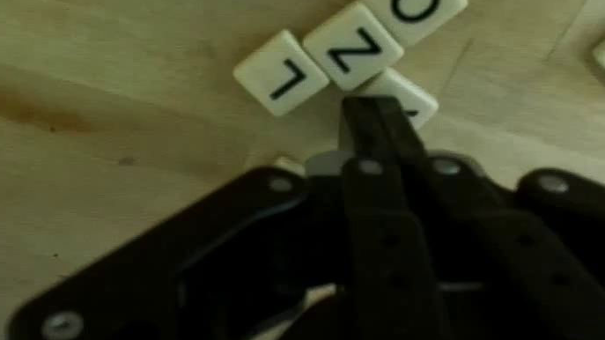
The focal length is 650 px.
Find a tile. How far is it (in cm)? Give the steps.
Pixel: (412, 97)
Endpoints: (372, 79), (431, 117)
Span in pixels = √((431 − 372)² + (117 − 79)²) = 70 px
True span ≈ 1.9 cm
Depth = focal length × true span ÷ span in pixels = 650 × 1.9 ÷ 70 = 17.6 cm
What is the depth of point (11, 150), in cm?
18.9
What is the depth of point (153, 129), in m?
0.182
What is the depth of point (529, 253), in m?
0.094
